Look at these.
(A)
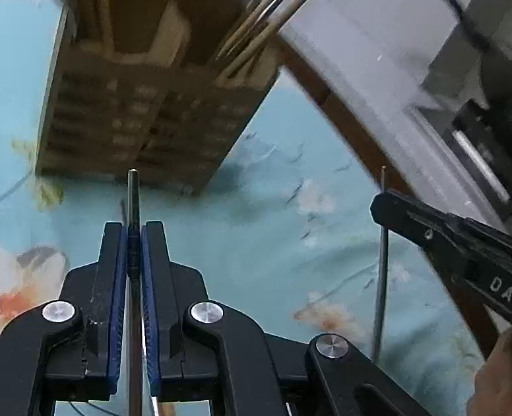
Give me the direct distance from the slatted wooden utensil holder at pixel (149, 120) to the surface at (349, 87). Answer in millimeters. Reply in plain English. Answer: The segment joining the slatted wooden utensil holder at pixel (149, 120) and the surface at (349, 87) has a length of 388 millimeters.
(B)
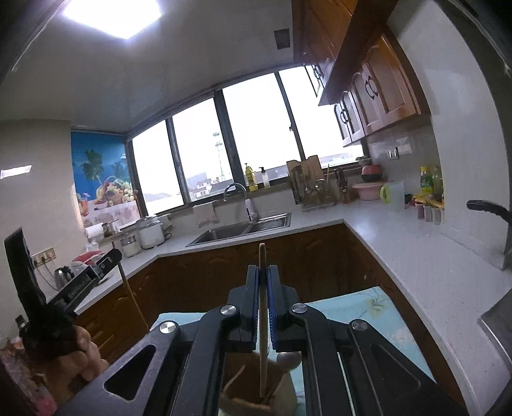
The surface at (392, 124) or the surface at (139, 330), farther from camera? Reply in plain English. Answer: Of the surface at (392, 124) and the surface at (139, 330), the more distant from the viewpoint is the surface at (139, 330).
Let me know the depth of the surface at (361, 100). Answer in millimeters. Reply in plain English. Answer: The image puts the surface at (361, 100) at a depth of 893 millimeters.
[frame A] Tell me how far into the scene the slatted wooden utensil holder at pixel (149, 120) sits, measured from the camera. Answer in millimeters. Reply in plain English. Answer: The slatted wooden utensil holder at pixel (149, 120) has a depth from the camera of 263 millimeters.
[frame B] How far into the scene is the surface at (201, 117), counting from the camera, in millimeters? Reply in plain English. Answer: The distance from the camera to the surface at (201, 117) is 1873 millimeters.
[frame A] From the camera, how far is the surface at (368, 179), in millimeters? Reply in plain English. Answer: Relative to the camera, the surface at (368, 179) sits at a depth of 523 millimeters.
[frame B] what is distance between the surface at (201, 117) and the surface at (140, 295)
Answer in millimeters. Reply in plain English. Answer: The surface at (201, 117) and the surface at (140, 295) sit about 1823 millimeters from each other.
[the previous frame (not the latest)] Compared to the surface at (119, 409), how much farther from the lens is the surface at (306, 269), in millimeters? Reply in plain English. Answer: Behind the surface at (119, 409), at a greater camera distance, sits the surface at (306, 269), by 152 millimeters.
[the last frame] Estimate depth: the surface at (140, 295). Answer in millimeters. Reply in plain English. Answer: The surface at (140, 295) has a depth from the camera of 1150 millimeters.
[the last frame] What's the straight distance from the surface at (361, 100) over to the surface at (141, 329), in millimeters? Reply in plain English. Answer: Measured point to point, the surface at (361, 100) and the surface at (141, 329) are 2059 millimeters apart.
